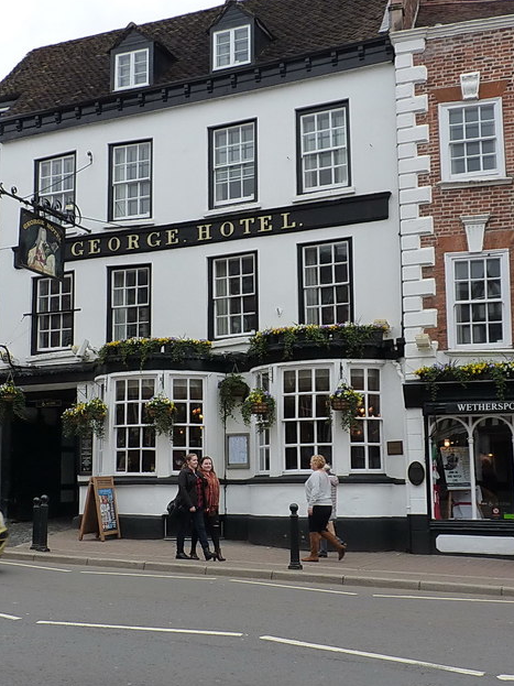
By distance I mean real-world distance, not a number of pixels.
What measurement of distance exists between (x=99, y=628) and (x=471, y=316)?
1071 centimetres

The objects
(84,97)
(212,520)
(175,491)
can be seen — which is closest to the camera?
(212,520)

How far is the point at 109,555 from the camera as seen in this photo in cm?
1505

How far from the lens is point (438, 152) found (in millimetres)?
17555

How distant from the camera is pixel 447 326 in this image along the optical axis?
1698cm

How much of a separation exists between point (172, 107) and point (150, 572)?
11.4 metres

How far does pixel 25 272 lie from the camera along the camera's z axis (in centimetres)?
2166

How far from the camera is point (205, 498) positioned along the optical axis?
15.4 m

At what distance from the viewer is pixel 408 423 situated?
55.6ft

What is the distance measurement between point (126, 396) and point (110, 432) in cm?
85

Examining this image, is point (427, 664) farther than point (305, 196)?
No

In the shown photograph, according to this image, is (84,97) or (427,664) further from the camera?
(84,97)

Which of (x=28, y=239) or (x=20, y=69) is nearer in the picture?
(x=28, y=239)

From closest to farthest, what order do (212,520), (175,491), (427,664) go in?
(427,664) < (212,520) < (175,491)

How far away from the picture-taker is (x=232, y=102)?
20.0 metres

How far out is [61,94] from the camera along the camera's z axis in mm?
22590

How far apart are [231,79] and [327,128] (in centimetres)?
263

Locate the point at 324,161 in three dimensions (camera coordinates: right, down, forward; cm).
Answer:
(142, -385, 1888)

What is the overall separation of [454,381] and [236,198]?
21.5 feet

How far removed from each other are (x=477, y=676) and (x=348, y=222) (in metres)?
12.5

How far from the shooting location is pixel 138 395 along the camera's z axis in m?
18.9

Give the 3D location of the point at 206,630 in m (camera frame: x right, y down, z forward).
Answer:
(-0.49, 2.80, 8.45)

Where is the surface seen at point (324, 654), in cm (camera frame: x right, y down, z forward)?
(58, 271, 754)
